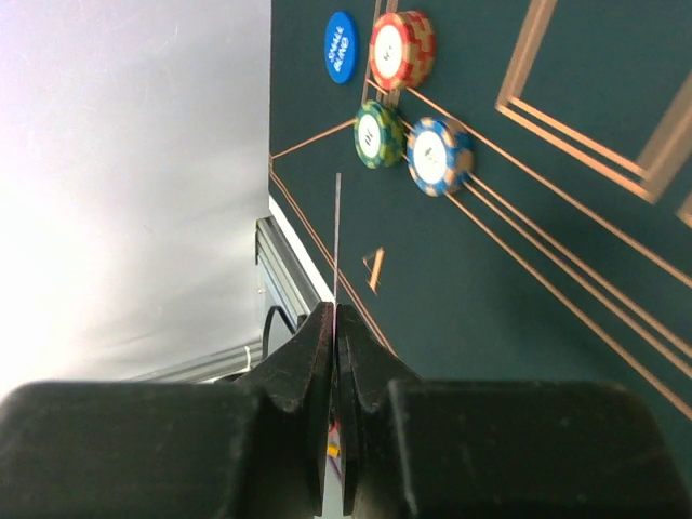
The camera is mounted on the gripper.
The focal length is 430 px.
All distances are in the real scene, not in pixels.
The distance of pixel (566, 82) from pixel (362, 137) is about 14.0 centimetres.
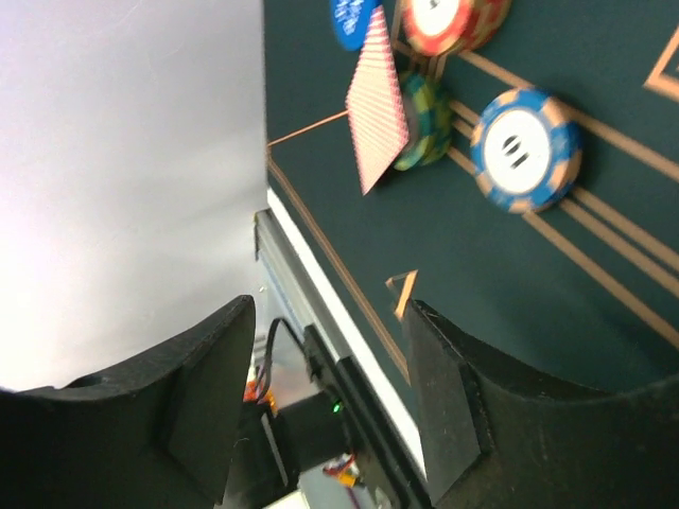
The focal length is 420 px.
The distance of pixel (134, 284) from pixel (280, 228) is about 21.9 centimetres.
